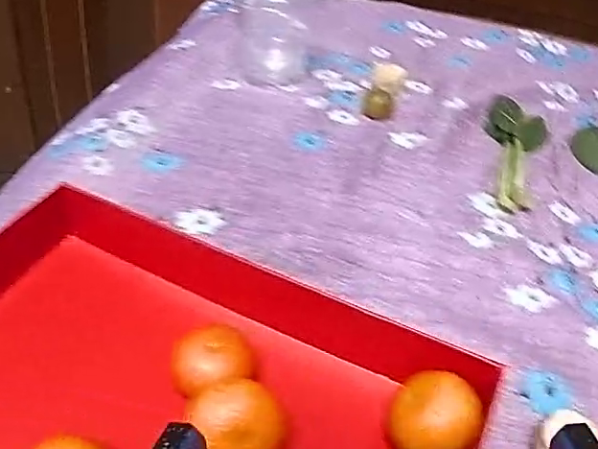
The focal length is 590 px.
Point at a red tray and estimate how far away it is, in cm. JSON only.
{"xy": [54, 328], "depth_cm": 24.1}
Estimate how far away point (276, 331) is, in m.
0.265
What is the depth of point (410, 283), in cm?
30.9
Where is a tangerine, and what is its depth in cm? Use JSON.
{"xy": [437, 411], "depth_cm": 21.4}
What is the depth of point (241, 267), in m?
0.251
